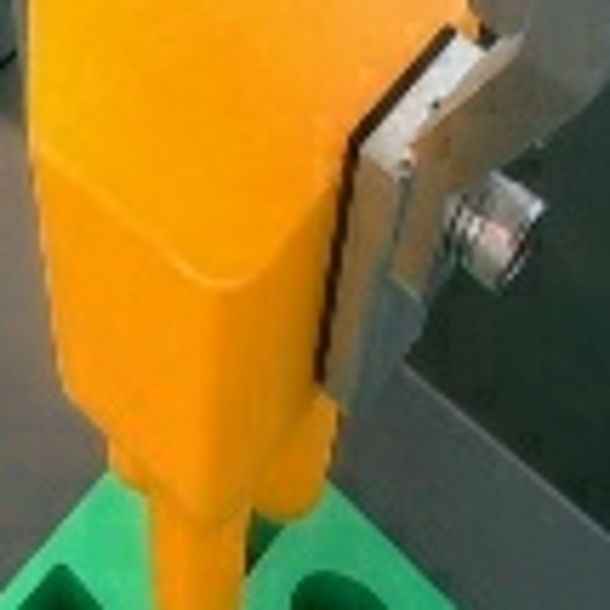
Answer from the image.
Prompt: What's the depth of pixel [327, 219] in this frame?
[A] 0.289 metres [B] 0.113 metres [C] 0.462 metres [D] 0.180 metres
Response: B

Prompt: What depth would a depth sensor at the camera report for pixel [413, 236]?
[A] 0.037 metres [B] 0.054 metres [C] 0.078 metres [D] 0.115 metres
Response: D

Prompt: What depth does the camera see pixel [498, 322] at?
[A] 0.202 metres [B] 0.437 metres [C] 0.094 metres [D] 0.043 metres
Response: B

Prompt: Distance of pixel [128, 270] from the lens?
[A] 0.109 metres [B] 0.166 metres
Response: A

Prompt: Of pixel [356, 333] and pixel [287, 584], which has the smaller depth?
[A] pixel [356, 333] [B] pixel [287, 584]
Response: A

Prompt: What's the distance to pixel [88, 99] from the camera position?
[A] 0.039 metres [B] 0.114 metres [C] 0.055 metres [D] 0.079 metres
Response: B

